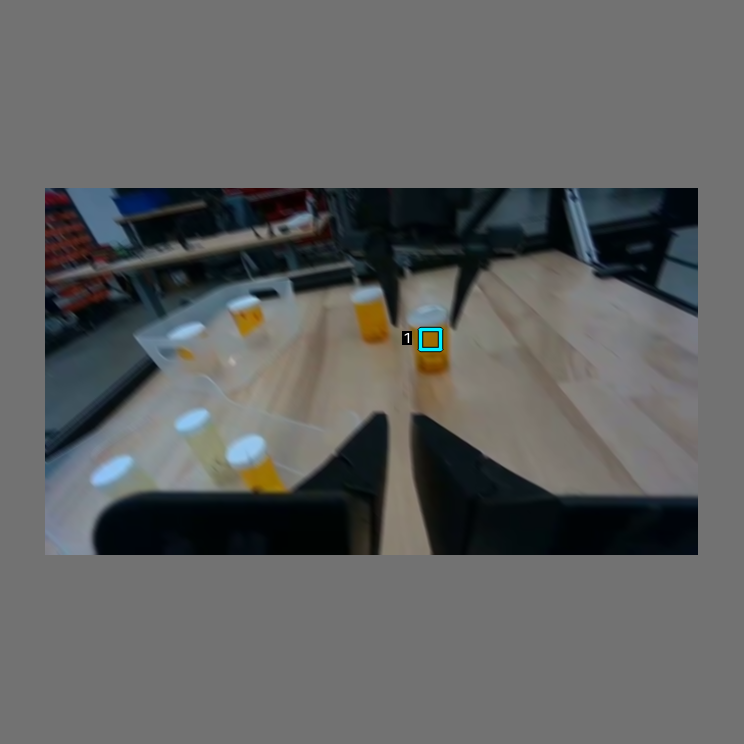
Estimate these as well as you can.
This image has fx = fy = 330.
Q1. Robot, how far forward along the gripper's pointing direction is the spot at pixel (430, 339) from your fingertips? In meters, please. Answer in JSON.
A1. {"estimate_m": 0.248}

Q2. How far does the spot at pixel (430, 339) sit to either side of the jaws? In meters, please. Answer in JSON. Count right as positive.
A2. {"right_m": 0.049}

